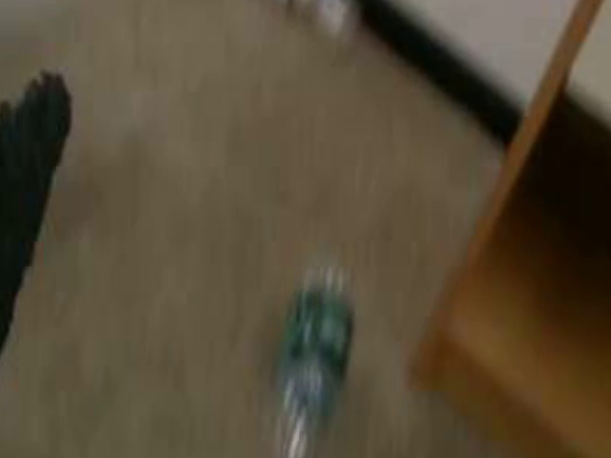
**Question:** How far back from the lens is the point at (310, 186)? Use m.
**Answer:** Close to 0.794 metres.

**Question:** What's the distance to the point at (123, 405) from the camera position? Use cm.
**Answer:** Looks like 61.6 centimetres.

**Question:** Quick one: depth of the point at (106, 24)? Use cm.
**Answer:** 83.3 centimetres, roughly.

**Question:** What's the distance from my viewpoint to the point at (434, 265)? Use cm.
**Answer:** The camera is 78.3 centimetres from the point at (434, 265).

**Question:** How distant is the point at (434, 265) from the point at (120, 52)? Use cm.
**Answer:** 37.3 centimetres

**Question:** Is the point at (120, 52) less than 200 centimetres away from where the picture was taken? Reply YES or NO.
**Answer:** YES

